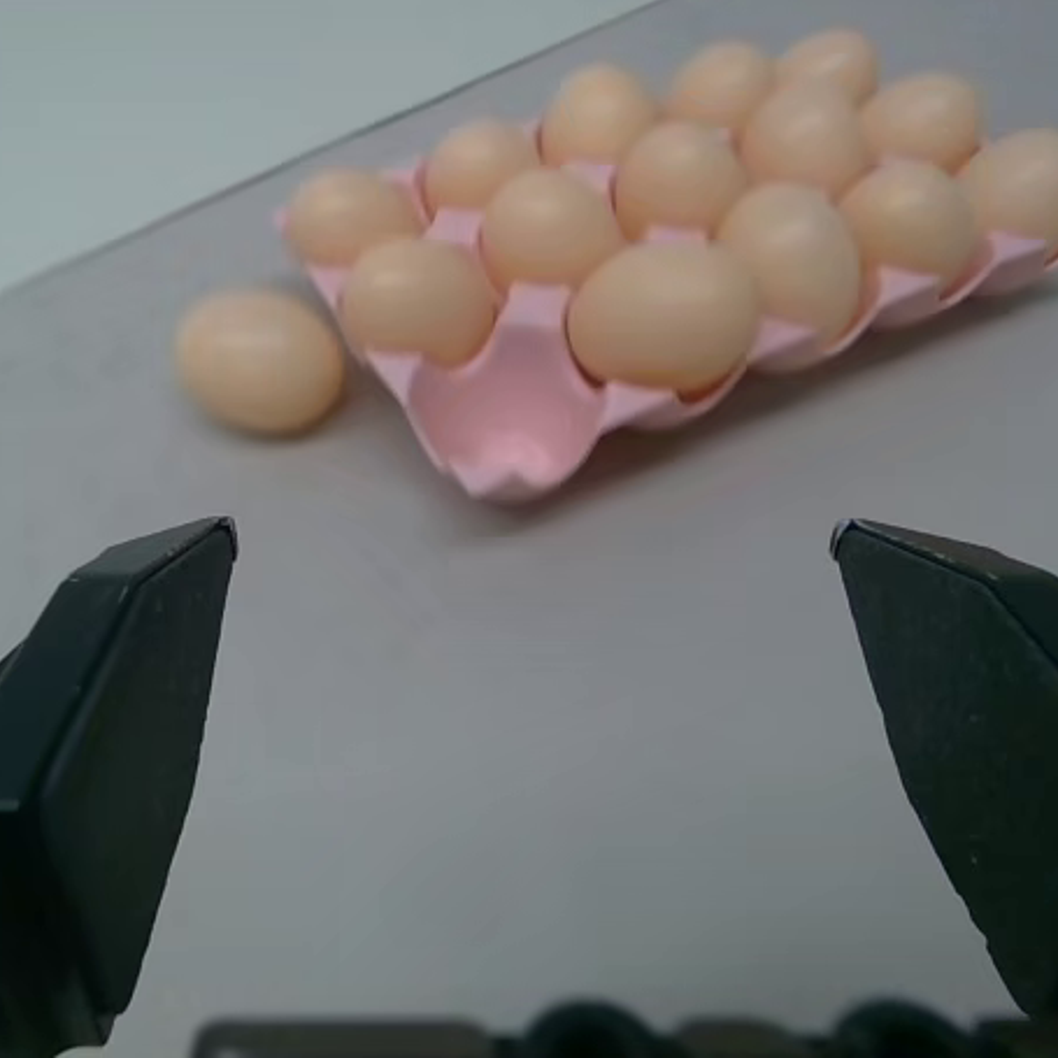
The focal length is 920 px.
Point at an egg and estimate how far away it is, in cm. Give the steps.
Location: (259, 361)
Edges: (177, 362), (342, 362)
Size in pixels = 342 - 177 = 165 px
True size: about 4.4 cm
Distance = focal length * true size / size in pixels = 920 * 4.4 / 165 = 24.5 cm
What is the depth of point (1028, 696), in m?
0.071
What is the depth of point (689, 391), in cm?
23.4
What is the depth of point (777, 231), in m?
0.239
